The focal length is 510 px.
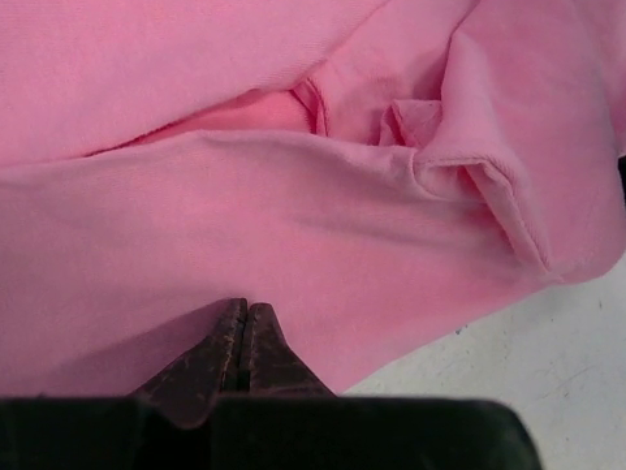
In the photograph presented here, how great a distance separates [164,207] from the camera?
132 millimetres

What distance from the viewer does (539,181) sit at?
0.573ft

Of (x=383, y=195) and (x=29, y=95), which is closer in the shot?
(x=29, y=95)

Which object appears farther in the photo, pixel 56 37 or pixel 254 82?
pixel 254 82

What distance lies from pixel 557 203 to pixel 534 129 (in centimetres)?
2.6

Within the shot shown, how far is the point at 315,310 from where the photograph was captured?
0.159 meters

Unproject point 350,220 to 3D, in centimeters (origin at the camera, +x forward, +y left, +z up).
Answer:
(16.1, -1.1, 0.4)

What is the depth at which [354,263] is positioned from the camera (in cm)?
16.5

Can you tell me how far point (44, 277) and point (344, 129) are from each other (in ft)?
0.321

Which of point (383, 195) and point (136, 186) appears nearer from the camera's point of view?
point (136, 186)

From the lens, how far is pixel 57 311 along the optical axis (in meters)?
0.120

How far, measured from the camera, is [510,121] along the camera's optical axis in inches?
6.90

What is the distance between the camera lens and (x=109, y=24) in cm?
12.7

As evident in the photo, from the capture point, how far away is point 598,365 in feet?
0.833

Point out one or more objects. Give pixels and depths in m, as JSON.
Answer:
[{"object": "bright pink t-shirt", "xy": [188, 95], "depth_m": 0.136}]

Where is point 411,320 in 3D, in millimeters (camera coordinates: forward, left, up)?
(180, -34, -30)

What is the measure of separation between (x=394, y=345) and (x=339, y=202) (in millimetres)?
55
